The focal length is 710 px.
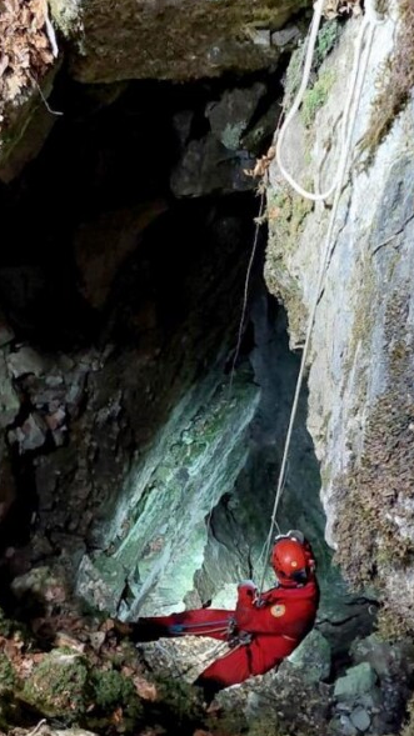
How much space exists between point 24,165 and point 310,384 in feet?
9.02

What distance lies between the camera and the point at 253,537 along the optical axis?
8.14m

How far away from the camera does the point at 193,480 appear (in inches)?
325

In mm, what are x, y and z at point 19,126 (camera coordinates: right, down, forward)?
(-1076, -1368, 4159)

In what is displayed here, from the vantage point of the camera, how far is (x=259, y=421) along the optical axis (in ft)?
26.7

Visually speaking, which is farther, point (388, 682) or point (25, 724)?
point (388, 682)

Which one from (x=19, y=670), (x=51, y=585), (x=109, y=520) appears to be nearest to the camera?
(x=19, y=670)

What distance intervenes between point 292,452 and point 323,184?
4.25m

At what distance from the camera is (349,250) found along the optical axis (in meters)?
3.16

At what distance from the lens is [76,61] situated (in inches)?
167

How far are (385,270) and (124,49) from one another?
233 centimetres

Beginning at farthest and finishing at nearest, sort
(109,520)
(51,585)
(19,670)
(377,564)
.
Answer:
(109,520) > (51,585) > (19,670) > (377,564)

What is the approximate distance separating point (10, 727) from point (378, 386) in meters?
2.18

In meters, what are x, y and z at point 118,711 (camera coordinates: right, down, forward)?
(-0.51, 1.96, 3.87)

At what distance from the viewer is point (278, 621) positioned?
6111 millimetres

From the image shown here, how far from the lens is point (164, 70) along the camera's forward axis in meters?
4.45

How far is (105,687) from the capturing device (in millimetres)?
3946

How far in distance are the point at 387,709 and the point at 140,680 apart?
9.33 feet

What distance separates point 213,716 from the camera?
4.99m

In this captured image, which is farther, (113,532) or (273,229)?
(113,532)

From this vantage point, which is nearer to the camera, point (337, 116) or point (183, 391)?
point (337, 116)

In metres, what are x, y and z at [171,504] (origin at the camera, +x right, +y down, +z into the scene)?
(-0.41, 1.59, 8.09)

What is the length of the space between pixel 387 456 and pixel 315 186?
146cm
